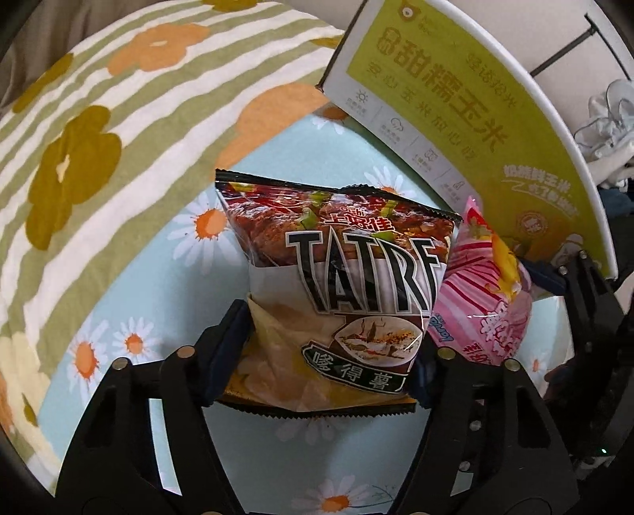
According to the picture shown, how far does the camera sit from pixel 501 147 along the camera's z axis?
0.12m

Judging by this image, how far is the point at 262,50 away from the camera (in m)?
0.45

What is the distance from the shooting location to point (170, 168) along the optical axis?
0.32 meters

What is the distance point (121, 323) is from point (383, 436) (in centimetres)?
18.6

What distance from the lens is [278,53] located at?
1.491 ft

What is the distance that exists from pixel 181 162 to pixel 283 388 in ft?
1.20

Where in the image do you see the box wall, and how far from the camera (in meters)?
(455,118), 0.126 meters

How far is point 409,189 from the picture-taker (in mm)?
195

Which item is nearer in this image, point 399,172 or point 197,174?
point 399,172

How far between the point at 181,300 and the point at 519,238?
248 mm

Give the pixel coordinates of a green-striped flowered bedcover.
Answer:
[99,138]

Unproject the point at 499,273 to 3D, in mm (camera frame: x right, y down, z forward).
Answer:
(113, 19, 121)

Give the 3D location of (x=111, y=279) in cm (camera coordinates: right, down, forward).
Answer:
(-27.7, 4.8, 23.7)

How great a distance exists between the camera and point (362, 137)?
0.20 meters

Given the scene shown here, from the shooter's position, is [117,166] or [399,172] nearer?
[399,172]

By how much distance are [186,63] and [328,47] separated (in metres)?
0.36

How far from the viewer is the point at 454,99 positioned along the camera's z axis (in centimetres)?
11.6

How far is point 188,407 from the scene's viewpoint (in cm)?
4.7

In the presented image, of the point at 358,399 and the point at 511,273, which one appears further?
the point at 511,273
